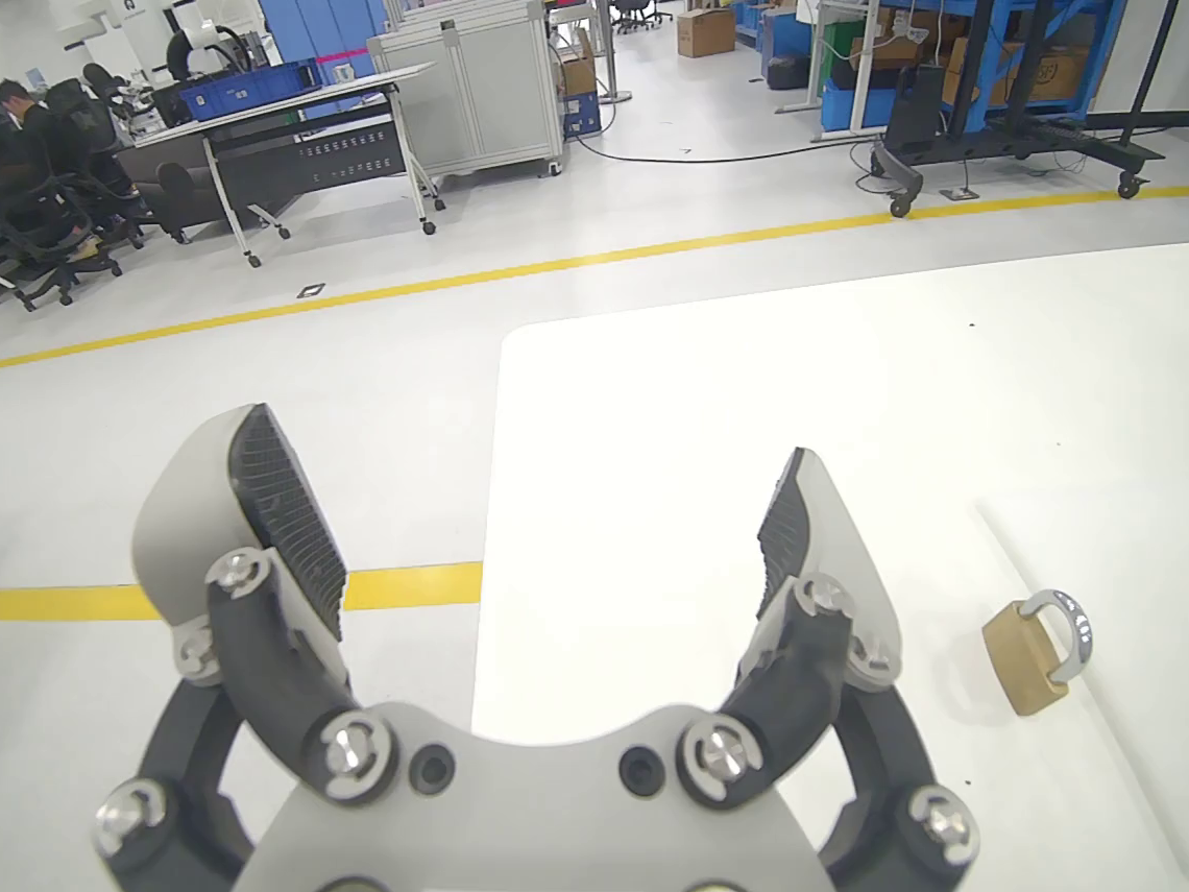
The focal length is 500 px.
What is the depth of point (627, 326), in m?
0.484
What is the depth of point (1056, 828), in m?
0.188
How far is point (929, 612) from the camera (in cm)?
26.1
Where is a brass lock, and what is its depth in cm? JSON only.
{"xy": [1020, 659], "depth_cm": 21.9}
